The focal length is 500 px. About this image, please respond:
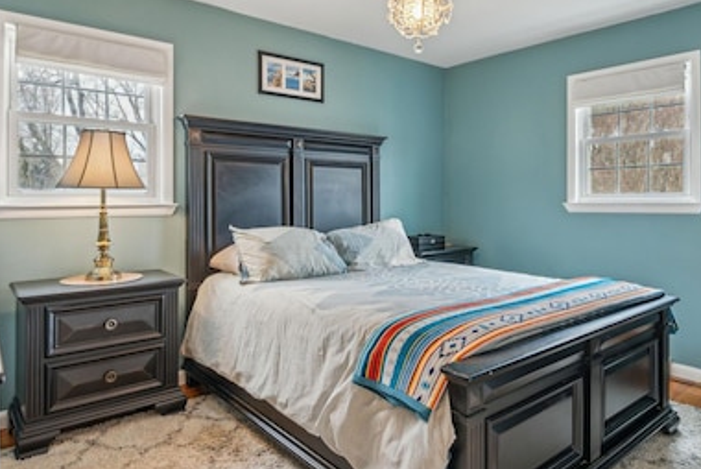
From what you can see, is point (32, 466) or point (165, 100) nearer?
point (32, 466)

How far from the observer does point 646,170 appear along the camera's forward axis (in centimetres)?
362

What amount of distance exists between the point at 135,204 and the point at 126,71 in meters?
0.81

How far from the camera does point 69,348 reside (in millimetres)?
2572

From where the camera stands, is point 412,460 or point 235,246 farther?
point 235,246

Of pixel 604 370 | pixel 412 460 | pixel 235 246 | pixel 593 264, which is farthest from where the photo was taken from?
pixel 593 264

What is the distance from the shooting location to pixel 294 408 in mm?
2195

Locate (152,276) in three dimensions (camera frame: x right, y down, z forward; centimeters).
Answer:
(-116, 24, 299)

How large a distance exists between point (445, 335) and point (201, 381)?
200cm

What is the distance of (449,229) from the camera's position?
4.99 metres

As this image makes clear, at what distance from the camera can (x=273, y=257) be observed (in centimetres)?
295

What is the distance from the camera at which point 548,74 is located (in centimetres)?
407

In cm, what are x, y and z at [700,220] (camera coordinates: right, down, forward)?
(235, -10, 329)

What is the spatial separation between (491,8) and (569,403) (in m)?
2.65

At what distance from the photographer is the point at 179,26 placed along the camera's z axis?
3295 mm

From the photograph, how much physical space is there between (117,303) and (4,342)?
750mm

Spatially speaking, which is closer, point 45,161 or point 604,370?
point 604,370

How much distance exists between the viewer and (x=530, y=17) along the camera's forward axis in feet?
11.6

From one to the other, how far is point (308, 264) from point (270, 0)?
70.9 inches

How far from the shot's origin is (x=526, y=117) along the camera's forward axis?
13.9 ft

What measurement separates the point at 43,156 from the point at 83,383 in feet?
4.35

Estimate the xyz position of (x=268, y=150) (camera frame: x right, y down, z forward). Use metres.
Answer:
(-0.60, -0.62, 3.65)

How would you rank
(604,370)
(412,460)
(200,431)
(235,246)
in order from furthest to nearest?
(235,246)
(200,431)
(604,370)
(412,460)
